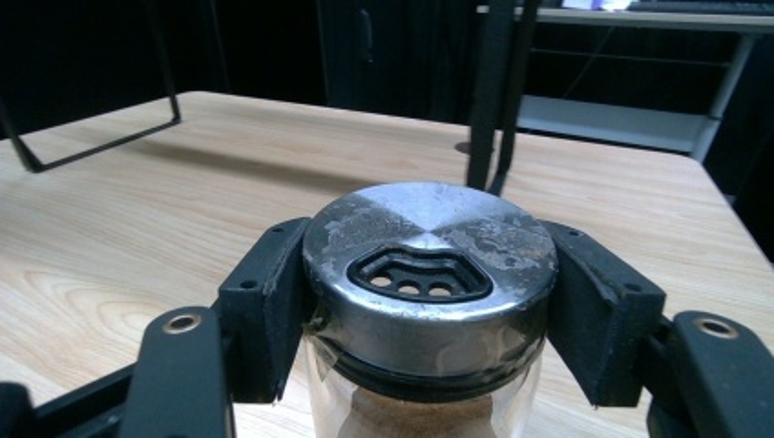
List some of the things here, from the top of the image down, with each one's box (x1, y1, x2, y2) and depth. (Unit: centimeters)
1. black metal frame: [467, 0, 540, 195]; 19.6 cm
2. white desk: [517, 7, 774, 161]; 154.8 cm

